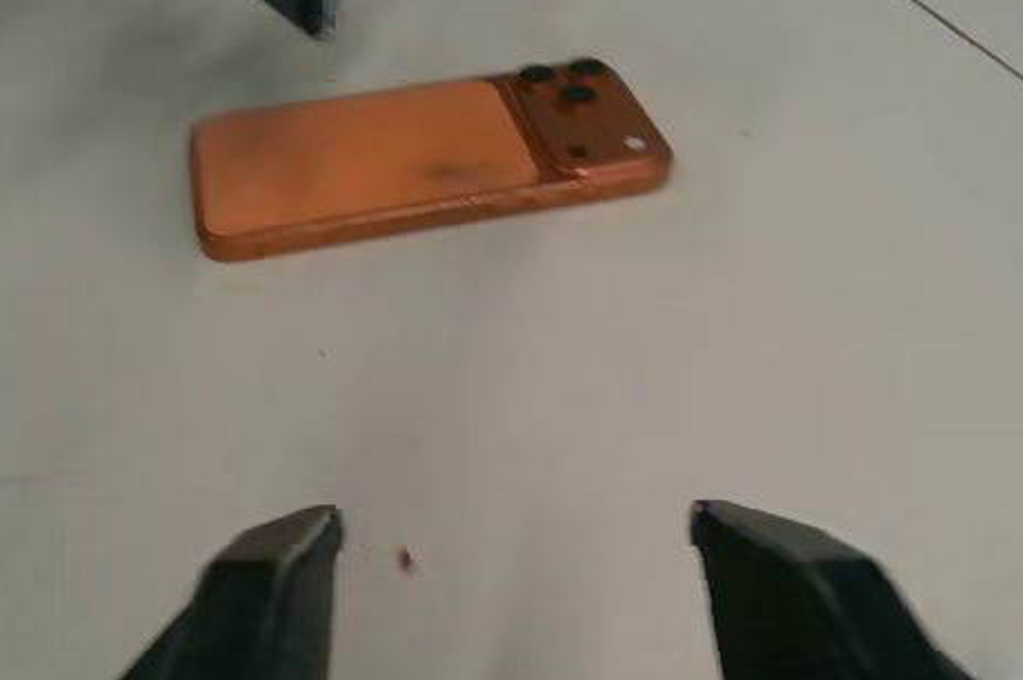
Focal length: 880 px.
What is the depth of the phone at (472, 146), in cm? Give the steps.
True span: about 17.1 cm
Edges: (195, 193), (649, 117)
Span in pixels = sqrt((649 - 195)^2 + (193 - 117)^2) = 460 px
Depth = focal length * true span / span in pixels = 880 * 17.1 / 460 = 32.7 cm
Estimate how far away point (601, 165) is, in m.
0.314
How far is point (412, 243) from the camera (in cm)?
31.3
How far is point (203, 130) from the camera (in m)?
0.337
